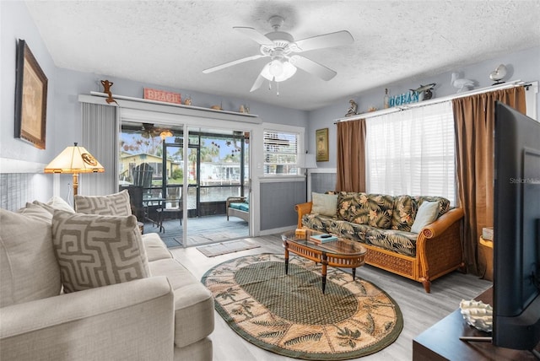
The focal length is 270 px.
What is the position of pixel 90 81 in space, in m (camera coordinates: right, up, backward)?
(-2.33, 1.29, -3.49)

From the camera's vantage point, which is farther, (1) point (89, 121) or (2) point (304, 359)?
(1) point (89, 121)

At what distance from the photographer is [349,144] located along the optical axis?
178 inches

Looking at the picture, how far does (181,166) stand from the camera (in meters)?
4.23

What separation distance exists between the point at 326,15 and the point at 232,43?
3.18 ft

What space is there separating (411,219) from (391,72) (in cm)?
190

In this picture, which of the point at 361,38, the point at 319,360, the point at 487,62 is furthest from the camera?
the point at 487,62

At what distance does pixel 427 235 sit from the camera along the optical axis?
2656 mm

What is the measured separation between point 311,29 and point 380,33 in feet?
2.15

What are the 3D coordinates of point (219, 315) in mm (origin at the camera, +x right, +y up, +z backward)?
(-408, -1094, -2180)

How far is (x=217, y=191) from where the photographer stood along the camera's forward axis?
4953 mm

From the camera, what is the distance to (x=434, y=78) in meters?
3.54

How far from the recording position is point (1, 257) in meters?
0.93

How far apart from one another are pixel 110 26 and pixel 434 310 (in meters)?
3.74

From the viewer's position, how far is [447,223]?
2846 millimetres

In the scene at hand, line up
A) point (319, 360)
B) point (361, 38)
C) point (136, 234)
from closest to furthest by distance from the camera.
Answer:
1. point (136, 234)
2. point (319, 360)
3. point (361, 38)

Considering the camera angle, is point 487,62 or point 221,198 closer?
point 487,62

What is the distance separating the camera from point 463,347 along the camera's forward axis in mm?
750

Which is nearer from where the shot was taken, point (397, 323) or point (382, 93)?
point (397, 323)

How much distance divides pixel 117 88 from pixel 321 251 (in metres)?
3.41

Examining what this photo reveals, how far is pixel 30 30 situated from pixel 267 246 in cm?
360

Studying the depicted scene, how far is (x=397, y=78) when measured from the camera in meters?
3.65

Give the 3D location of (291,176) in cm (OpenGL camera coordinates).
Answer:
(43, 8, -539)
